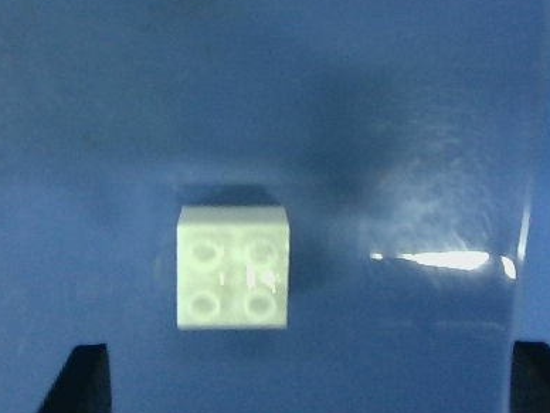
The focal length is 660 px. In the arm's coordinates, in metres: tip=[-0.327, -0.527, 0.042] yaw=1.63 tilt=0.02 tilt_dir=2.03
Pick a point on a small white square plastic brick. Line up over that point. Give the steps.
Small white square plastic brick: pixel (231, 249)
Where the gripper would land: (297, 274)
Offset right in the picture ≈ -0.020 m
Offset up in the picture ≈ 0.016 m
Picture right, in the arm's axes = (cos(yaw), sin(yaw)) = (cos(1.63), sin(1.63)) = (-0.059, 0.998)
Picture up, in the arm's axes = (-sin(yaw), cos(yaw)) = (-0.998, -0.059)
Move = offset right × picture right + offset up × picture up = -0.020 × (-0.059, 0.998) + 0.016 × (-0.998, -0.059) = (-0.015, -0.021) m
New position = tip + move = (-0.327, -0.527) + (-0.015, -0.021) = (-0.342, -0.548) m
Length of the move = √((-0.015)² + (-0.021)²) = 0.026 m
Lined up before moving (within 0.02 m)? 0.026 ≥ 0.02, so no
